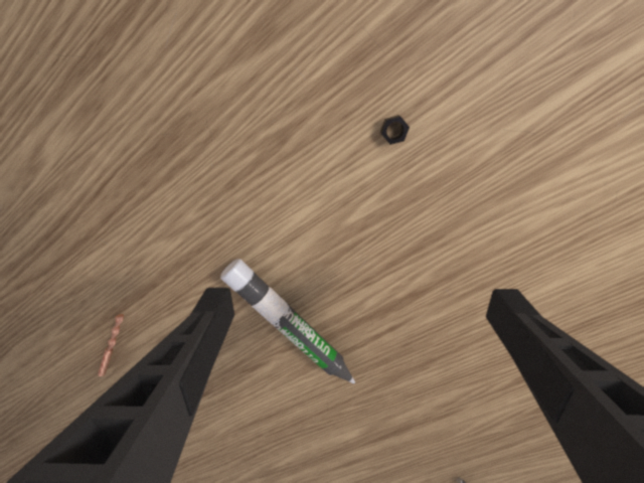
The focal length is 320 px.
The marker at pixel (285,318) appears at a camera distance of 21.4 cm.
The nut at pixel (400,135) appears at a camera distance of 16.7 cm.
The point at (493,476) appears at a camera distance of 32.3 cm.
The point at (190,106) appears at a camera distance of 16.8 cm.
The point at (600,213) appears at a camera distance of 18.8 cm.
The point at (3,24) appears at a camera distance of 15.4 cm.
